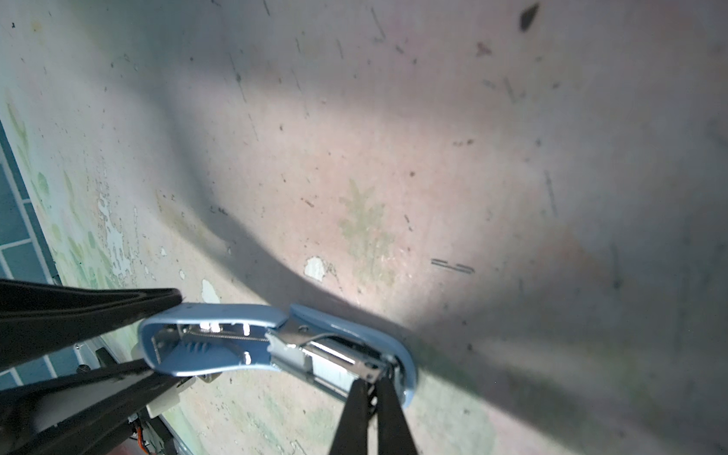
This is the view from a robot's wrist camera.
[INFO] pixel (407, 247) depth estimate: 9.0 centimeters
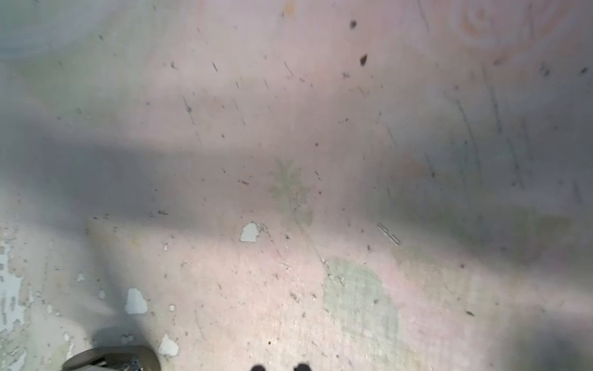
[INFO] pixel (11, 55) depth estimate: 23.3 centimeters
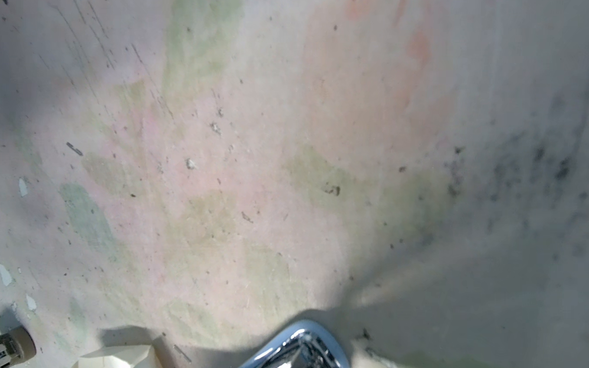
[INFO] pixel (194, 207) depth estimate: 12.4 centimeters
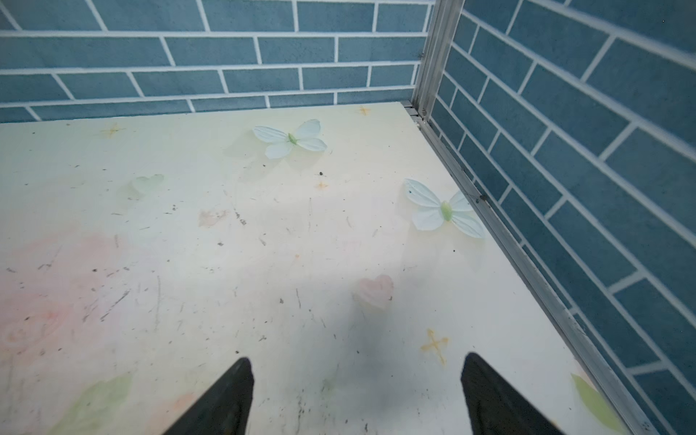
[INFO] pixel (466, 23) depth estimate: 37.6 centimeters
